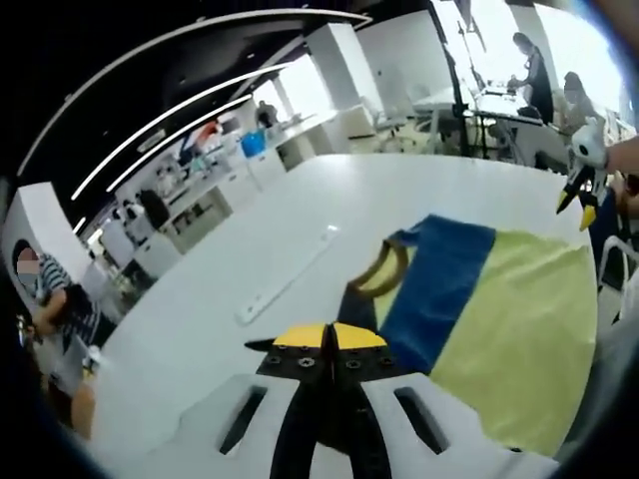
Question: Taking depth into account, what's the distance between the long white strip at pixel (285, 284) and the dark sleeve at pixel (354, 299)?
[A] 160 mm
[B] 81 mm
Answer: A

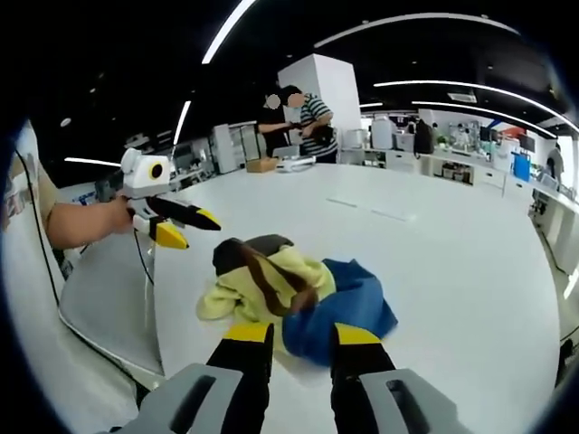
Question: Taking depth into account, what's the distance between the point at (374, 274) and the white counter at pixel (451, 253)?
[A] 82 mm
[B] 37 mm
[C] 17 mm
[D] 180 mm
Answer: D

